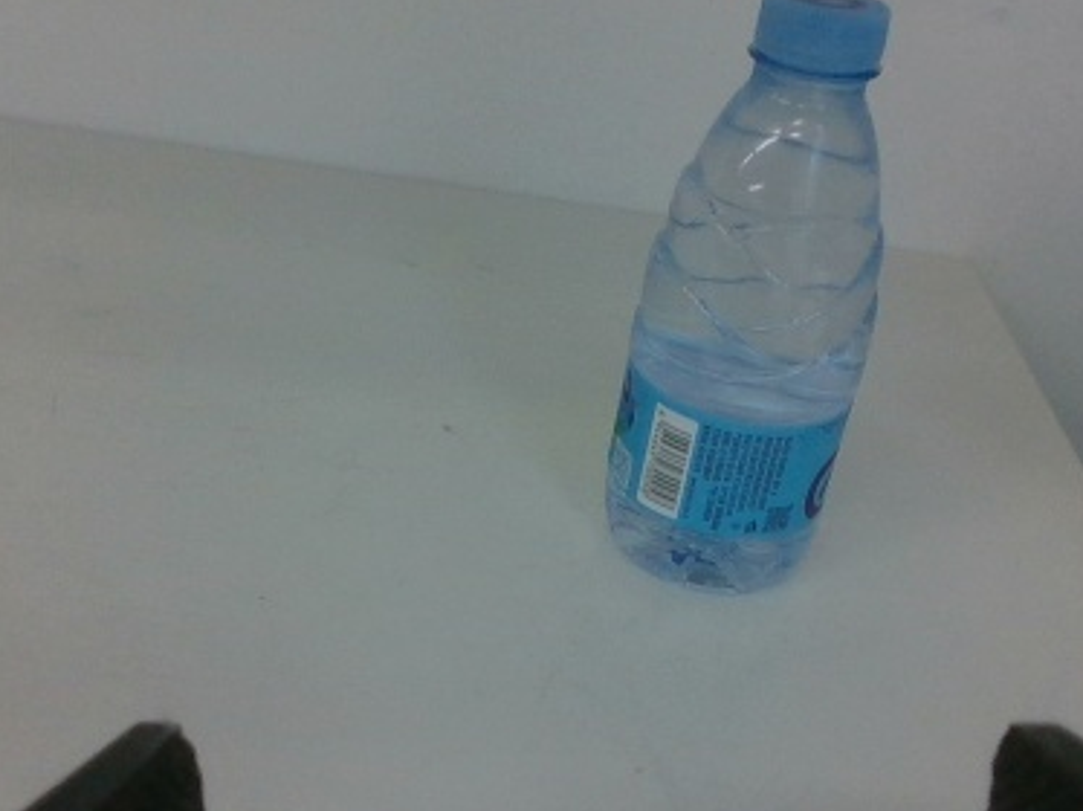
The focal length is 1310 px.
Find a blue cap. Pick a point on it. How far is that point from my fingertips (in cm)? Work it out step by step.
Where the fingertips would meet: pixel (605, 807), depth ≈ 11.9 cm
Blue cap: pixel (818, 36), depth ≈ 30.7 cm
Ahead = object depth − fingertip depth = 30.7 − 11.9 = 18.8 cm
Right of the fingertips ≈ 6.0 cm
Down from the fingertips ≈ -13.0 cm
Straight-line distance = √(ahead² + right² + down²) = √(18.8² + 6.0² + (-13.0)²) = 23.6 cm
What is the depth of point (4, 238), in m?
0.520
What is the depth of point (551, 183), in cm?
63.7
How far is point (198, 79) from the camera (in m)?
0.615
